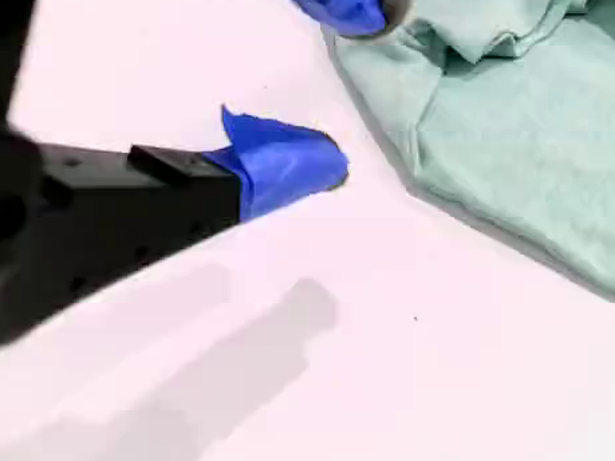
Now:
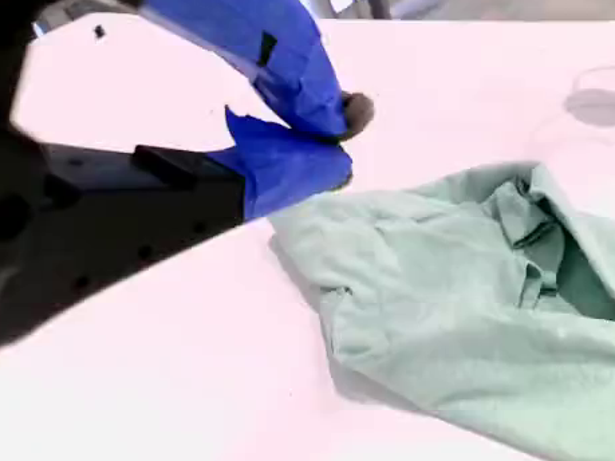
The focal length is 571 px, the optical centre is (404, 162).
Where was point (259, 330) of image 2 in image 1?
[222, 88]
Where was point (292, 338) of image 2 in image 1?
[259, 100]
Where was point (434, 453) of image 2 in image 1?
[392, 211]
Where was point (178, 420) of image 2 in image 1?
[109, 140]
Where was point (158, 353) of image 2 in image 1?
[101, 85]
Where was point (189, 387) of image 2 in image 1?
[129, 118]
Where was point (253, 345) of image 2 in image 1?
[213, 98]
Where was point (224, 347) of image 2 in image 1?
[178, 95]
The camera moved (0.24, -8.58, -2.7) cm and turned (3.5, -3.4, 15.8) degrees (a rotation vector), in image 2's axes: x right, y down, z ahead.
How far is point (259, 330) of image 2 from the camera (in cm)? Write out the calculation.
Same point in image 1: (222, 88)
Lens distortion: too large to triangulate
Depth by eye ≈ 27.2 cm
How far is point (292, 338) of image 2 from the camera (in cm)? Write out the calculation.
Same point in image 1: (259, 100)
Lens distortion: too large to triangulate
Depth by eye ≈ 26.2 cm
